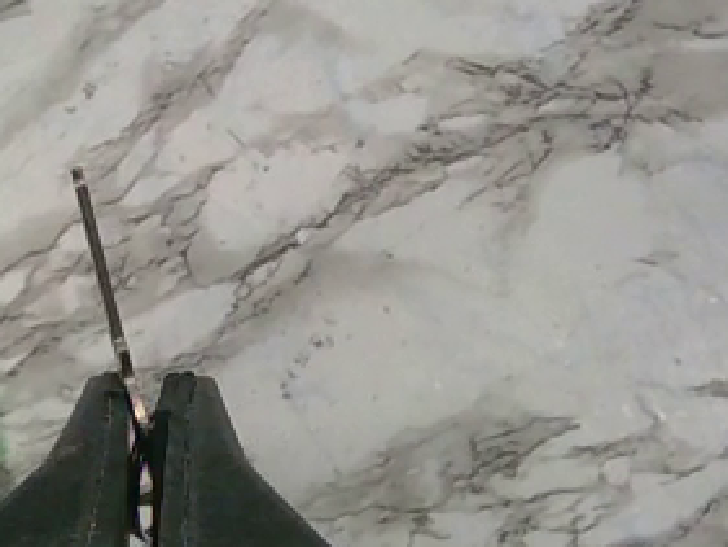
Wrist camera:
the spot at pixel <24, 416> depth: 435 mm
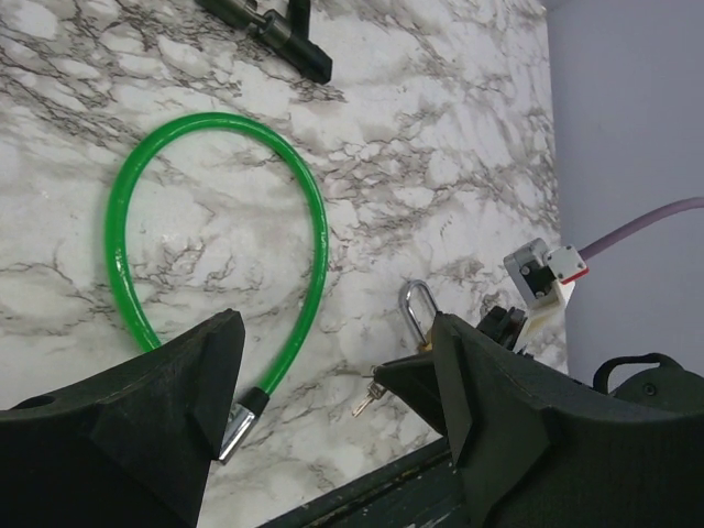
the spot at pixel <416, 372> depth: 353 mm
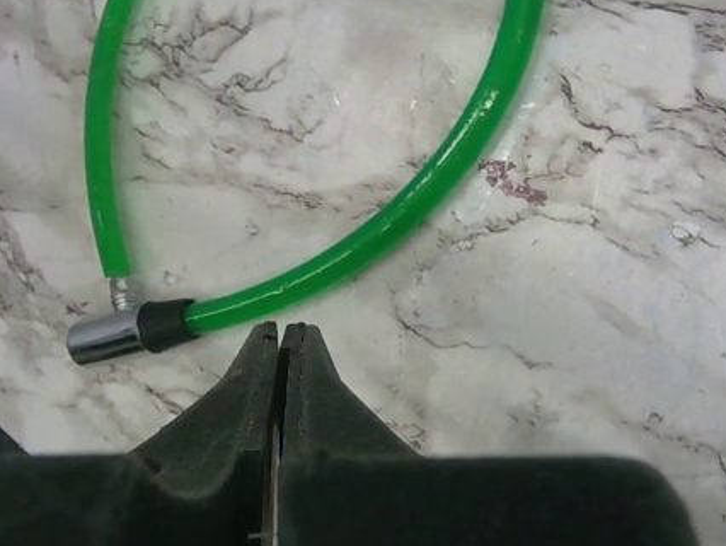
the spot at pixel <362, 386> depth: 246 mm
